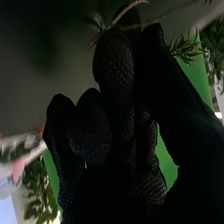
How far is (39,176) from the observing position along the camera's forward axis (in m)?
2.64

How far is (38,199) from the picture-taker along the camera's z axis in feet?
8.45

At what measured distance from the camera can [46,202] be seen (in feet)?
8.69

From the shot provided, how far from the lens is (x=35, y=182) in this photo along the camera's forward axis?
2.58 m

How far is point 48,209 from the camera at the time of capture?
2.65m

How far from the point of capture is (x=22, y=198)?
242.1 centimetres

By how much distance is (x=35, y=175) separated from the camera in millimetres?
2603

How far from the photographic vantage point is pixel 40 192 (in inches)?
102.86

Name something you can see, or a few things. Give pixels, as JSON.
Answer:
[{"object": "thin brown stem", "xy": [116, 20]}]
